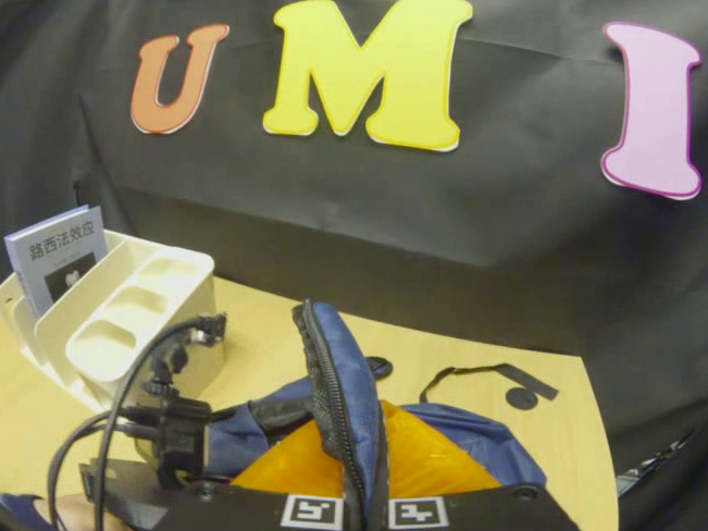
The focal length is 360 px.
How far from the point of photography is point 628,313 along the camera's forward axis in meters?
0.454

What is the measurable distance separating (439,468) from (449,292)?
50.9 centimetres

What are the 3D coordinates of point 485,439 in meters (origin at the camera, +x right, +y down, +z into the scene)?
(0.152, 0.236, 0.344)

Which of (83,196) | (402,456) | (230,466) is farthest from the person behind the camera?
(83,196)

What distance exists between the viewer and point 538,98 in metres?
0.396

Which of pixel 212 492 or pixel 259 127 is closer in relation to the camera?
pixel 212 492

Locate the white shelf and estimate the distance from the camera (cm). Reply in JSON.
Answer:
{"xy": [128, 319], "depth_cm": 36.4}

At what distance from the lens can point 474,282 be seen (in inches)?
21.57

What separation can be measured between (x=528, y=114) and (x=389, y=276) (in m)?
0.380

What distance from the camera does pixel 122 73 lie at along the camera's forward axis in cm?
65.6

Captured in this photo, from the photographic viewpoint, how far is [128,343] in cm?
34.6

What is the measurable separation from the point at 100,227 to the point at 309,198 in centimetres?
37.6

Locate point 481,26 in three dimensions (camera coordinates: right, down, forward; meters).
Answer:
(0.191, -0.415, 0.386)

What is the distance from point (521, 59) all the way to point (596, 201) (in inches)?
10.49

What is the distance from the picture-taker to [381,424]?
0.111m

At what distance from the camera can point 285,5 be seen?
1.587 feet

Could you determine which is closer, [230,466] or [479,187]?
[230,466]

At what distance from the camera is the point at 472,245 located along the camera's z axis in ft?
1.711
